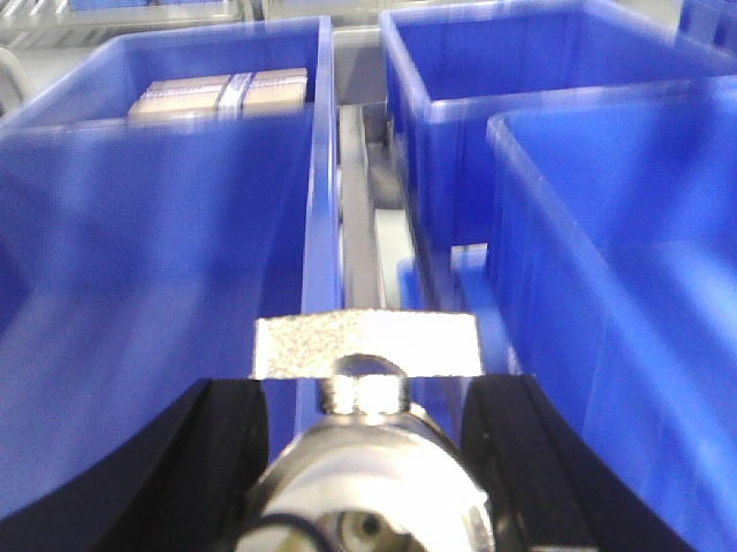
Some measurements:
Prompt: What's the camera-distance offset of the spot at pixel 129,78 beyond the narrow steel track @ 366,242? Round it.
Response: 0.24 metres

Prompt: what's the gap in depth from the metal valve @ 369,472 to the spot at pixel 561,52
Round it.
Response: 0.77 metres

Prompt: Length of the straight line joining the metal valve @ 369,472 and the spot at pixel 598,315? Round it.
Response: 0.26 metres

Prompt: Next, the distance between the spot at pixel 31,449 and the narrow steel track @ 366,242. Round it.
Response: 0.36 metres

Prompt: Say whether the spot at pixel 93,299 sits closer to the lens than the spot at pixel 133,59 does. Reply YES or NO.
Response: YES

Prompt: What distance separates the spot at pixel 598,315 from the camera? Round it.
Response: 0.32 metres

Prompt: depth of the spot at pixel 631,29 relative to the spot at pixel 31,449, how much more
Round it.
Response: 0.31 metres

